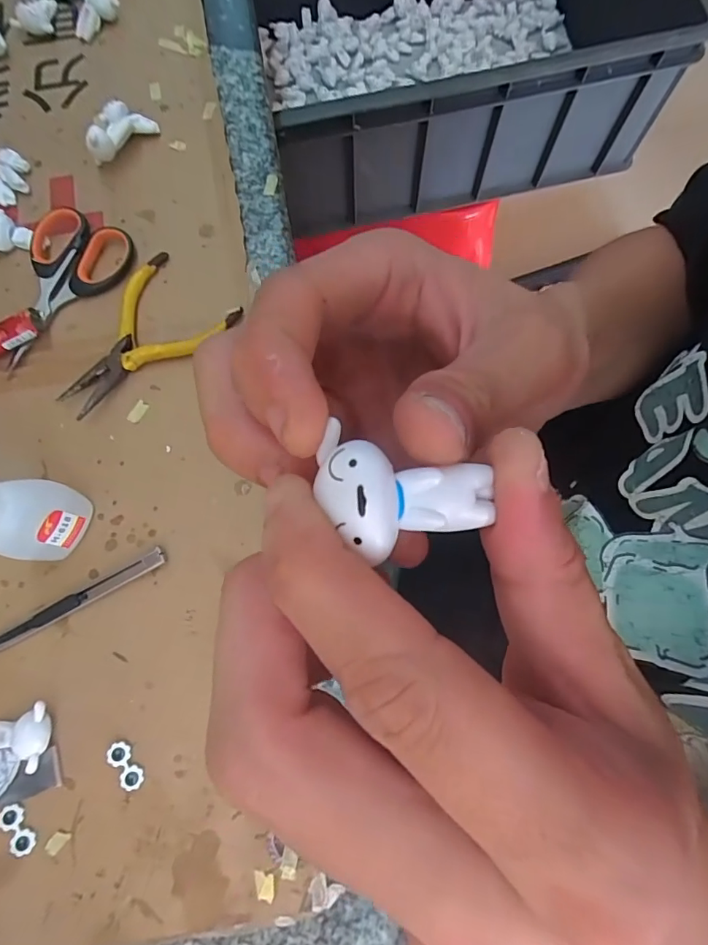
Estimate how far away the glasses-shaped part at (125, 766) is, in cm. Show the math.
Edge pixels: (112, 743), (138, 790)
True span across the line of sight: about 3.0 cm
Apparent span = sqrt((138 - 112)^2 + (790 - 743)^2) = 54 px
Focal length: about 480 px
Depth = focal length * true span / apparent span = 480 * 3.0 / 54 = 26.7 cm
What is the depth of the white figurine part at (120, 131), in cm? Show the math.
Edge pixels: (92, 157), (156, 122)
True span across the line of sight: about 5.2 cm
Apparent span = sqrt((156 - 92)^2 + (157 - 122)^2) = 73 px
Depth = focal length * true span / apparent span = 480 * 5.2 / 73 = 34.2 cm
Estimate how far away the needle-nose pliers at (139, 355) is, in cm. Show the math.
Edge pixels: (59, 399), (242, 308)
True span across the line of sight: about 13.6 cm
Apparent span = sqrt((242 - 59)^2 + (399 - 308)^2) = 204 px
Depth = focal length * true span / apparent span = 480 * 13.6 / 204 = 32.0 cm
